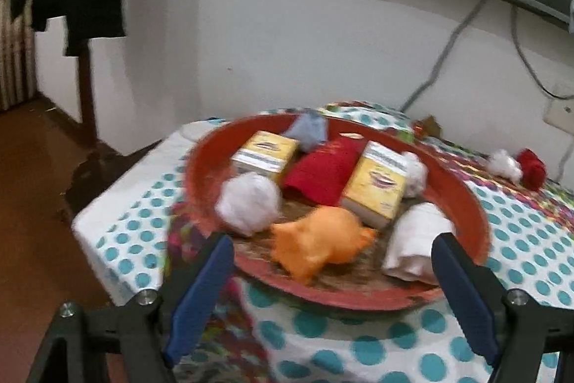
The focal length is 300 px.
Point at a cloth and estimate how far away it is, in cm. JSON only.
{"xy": [409, 256], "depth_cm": 22.7}
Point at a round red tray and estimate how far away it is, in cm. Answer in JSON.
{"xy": [208, 162], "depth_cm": 31.8}
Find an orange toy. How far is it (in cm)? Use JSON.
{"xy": [329, 235], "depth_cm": 22.5}
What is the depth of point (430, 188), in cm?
39.8
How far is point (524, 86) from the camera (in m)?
0.507
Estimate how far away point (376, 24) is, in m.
0.578
